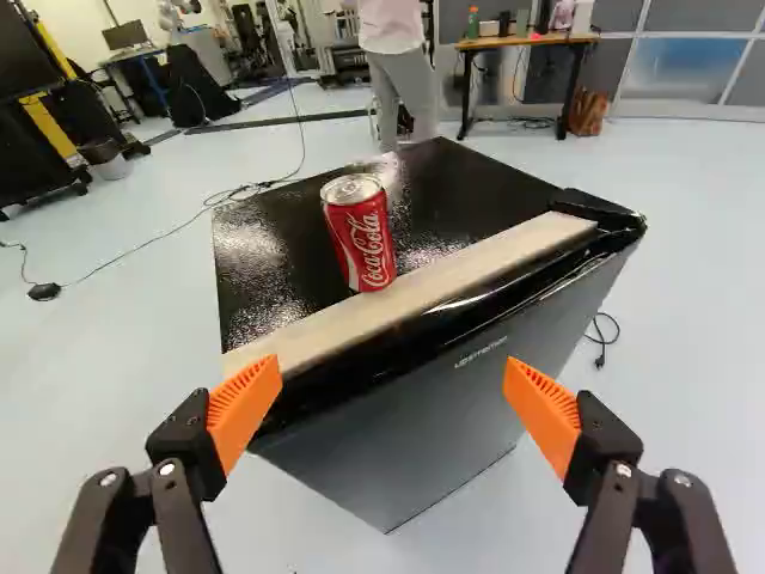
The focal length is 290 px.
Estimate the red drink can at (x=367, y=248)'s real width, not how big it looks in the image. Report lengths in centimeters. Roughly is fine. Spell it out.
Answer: five centimetres
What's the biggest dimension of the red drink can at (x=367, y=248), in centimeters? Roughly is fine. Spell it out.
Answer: eleven centimetres
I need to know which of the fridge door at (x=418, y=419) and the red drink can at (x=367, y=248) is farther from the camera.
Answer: the fridge door
